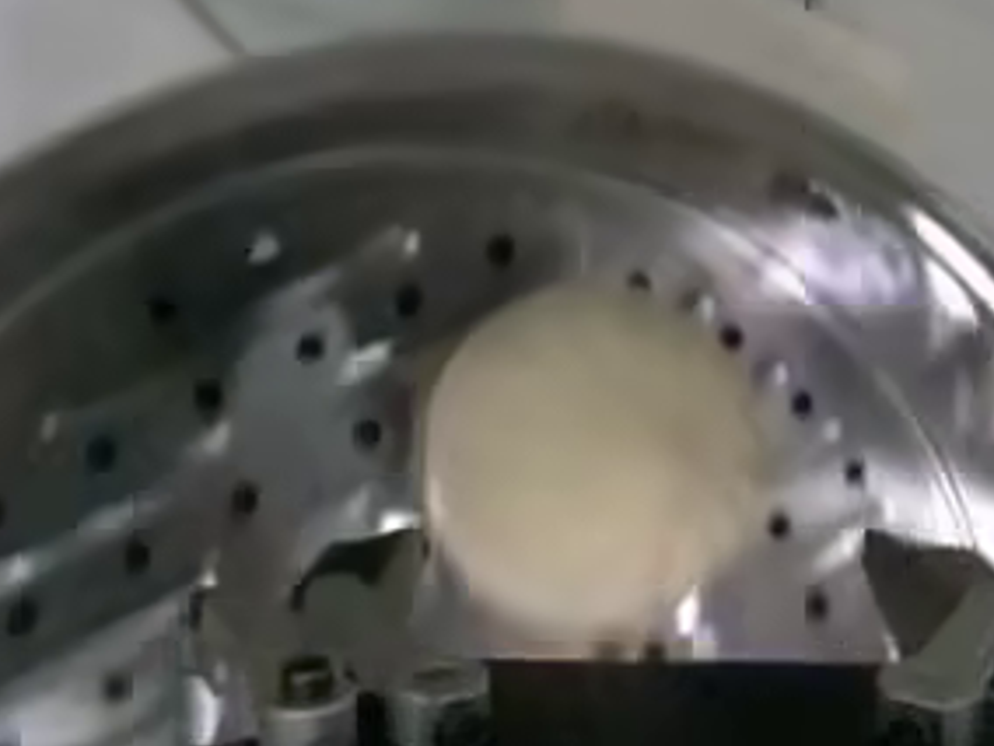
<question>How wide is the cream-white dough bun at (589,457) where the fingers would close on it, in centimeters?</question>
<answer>Around 7.9 cm.</answer>
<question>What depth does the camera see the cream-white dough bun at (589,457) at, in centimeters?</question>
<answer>Around 23.3 cm.</answer>
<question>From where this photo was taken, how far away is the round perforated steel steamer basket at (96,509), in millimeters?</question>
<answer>Around 245 mm.</answer>
